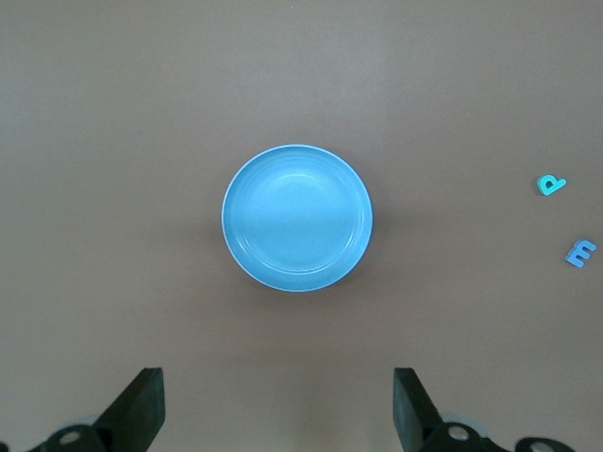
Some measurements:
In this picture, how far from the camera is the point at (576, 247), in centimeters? 52.8 cm or so.
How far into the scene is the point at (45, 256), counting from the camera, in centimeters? That's 55.5 cm.
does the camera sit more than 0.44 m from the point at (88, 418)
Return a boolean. True
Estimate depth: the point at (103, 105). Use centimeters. Roughly 50.7 cm from the viewpoint.
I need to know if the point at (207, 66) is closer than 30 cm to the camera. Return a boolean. False
